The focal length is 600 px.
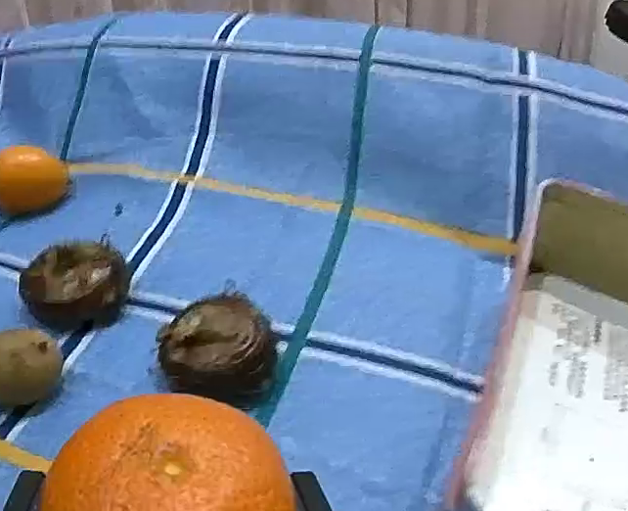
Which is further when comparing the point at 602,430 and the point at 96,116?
the point at 96,116

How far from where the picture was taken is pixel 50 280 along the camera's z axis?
0.667ft

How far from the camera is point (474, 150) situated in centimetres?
26.4

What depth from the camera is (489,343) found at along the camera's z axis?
0.216 meters

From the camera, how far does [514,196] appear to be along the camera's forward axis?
25.6 centimetres

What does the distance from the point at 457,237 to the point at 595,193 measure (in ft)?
0.223

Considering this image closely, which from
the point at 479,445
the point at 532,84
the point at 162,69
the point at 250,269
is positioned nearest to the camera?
the point at 479,445

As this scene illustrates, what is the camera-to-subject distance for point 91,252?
213 mm

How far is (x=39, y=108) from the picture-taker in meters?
0.321

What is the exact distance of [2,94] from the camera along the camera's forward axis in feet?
1.098

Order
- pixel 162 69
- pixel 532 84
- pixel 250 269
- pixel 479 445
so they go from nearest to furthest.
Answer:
pixel 479 445, pixel 250 269, pixel 532 84, pixel 162 69

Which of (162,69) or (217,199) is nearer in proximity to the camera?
(217,199)

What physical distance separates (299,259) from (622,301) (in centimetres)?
14.0

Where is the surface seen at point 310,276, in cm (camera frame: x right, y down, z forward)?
(-0.1, 0.8, 23.7)

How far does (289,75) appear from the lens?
289 mm

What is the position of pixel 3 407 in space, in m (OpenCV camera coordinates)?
(-0.103, 0.050, 0.177)

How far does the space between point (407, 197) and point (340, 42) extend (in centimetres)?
8.9

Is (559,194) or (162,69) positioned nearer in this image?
(559,194)

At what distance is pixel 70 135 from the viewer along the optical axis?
12.08 inches

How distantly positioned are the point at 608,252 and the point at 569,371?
5.4 cm

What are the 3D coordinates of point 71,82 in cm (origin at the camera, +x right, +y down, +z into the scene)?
(-13.3, -10.3, 31.5)

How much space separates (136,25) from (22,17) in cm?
66.9

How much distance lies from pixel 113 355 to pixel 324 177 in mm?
129
